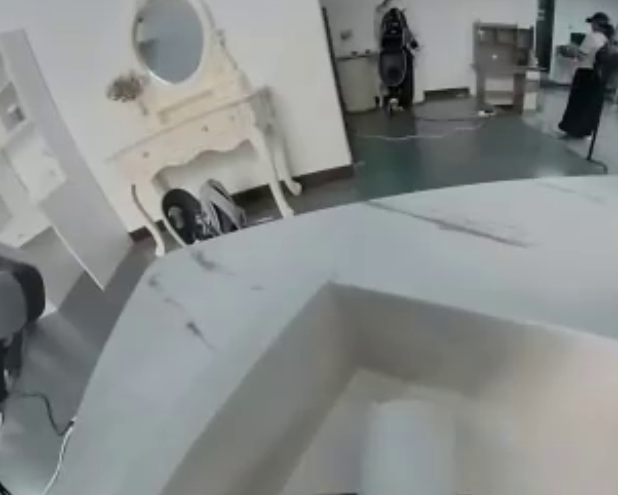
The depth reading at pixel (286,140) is 2.38 meters.
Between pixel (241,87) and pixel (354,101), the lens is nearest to pixel (241,87).
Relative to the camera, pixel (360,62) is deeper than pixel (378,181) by 1.83 meters.
